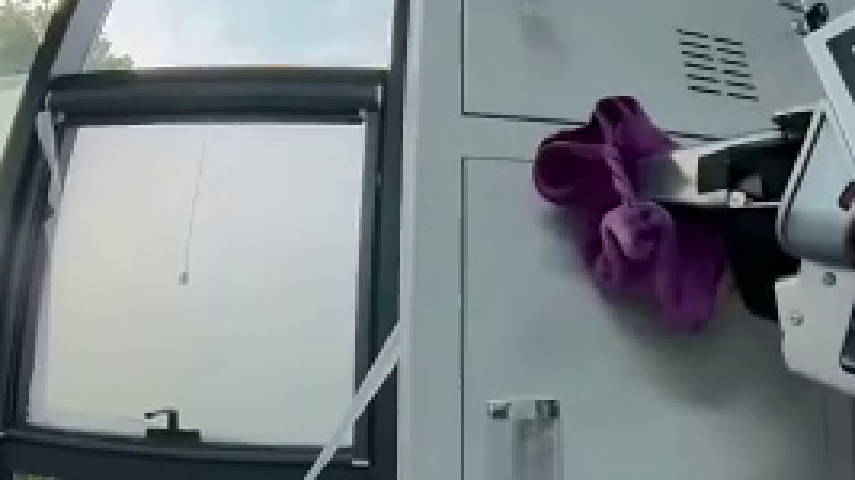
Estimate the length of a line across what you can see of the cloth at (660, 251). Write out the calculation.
Actual size ≈ 12.7 cm
Endpoints: (582, 126), (706, 325)
Apparent size = √((706 − 582)² + (325 − 126)²) = 234 px
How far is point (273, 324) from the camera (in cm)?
93.1
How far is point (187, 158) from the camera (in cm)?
99.3
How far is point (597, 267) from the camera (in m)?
0.262
